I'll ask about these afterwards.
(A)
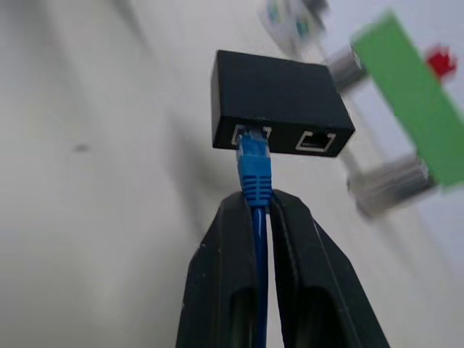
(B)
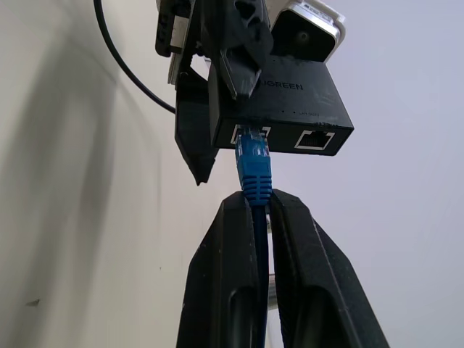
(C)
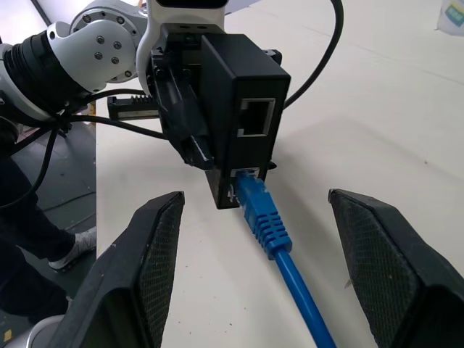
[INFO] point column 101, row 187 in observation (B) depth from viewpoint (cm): 19
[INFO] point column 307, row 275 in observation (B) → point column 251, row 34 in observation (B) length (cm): 8
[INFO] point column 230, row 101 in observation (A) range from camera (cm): 11
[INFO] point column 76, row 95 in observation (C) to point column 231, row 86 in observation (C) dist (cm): 19
